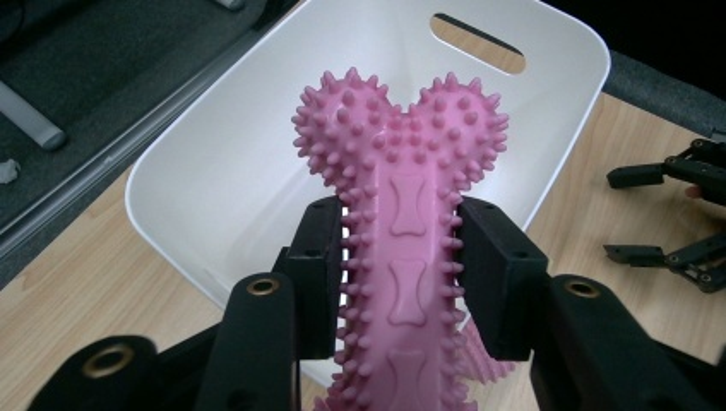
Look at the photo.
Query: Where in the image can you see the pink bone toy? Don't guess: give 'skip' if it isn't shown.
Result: [403, 249]
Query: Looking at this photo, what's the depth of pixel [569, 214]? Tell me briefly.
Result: 0.340 meters from the camera.
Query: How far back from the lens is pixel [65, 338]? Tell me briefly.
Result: 0.294 meters, roughly.
